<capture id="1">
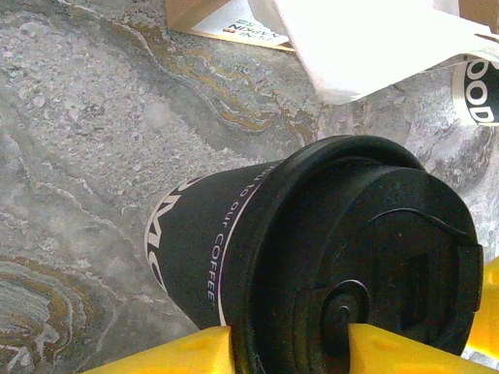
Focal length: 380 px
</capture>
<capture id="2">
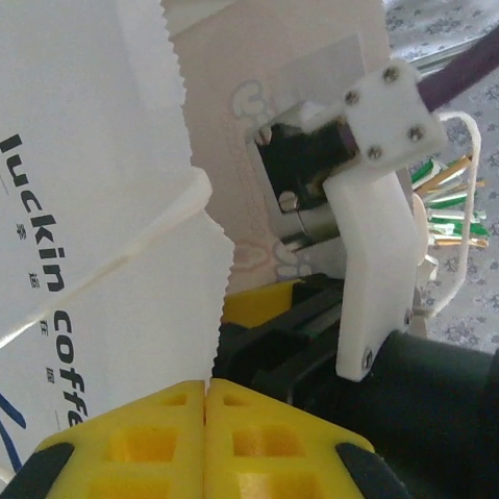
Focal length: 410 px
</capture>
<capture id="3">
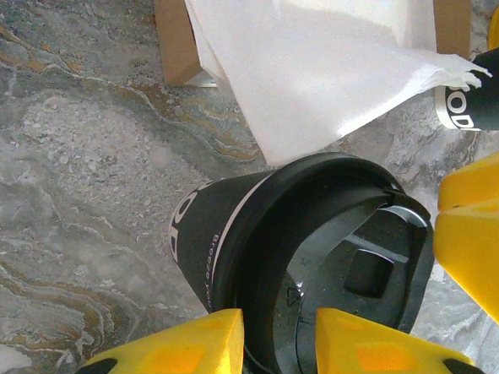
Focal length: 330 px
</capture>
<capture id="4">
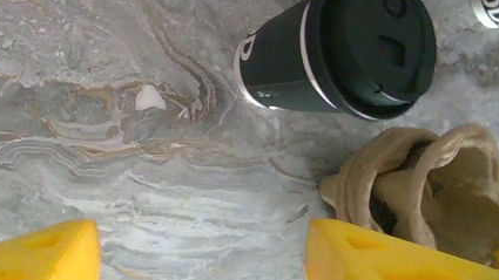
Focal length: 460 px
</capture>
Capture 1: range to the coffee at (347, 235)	9.4 centimetres
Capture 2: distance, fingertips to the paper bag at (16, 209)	8.9 centimetres
